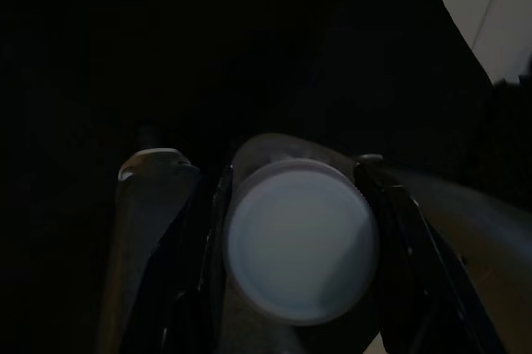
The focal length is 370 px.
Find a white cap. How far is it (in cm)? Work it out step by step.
Pixel: (301, 240)
Edge pixels: (301, 159), (301, 325)
Span in pixels = 325 − 159 = 166 px
Actual span ≈ 3.7 cm
Distance from the camera = focal length × actual span ÷ span in pixels = 370 × 3.7 ÷ 166 = 8.2 cm
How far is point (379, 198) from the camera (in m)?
0.089
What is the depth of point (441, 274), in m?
0.069
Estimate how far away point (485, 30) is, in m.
0.822
